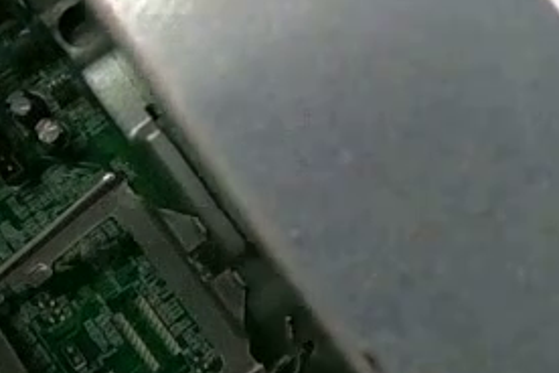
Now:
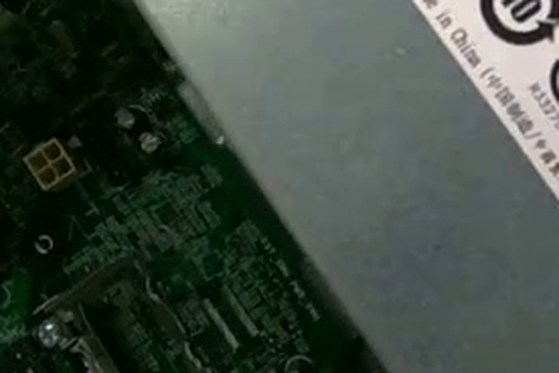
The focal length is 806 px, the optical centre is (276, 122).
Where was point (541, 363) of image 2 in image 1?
out of view
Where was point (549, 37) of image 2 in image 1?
out of view
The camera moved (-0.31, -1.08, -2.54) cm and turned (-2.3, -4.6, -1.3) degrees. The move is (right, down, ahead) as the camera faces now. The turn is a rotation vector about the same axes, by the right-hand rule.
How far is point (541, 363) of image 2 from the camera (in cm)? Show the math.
In image 1: out of view, so can't triangulate
Estimated depth ≈ 6.4 cm
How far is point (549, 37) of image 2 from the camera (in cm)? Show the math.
In image 1: out of view, so can't triangulate
Estimated depth ≈ 6.6 cm
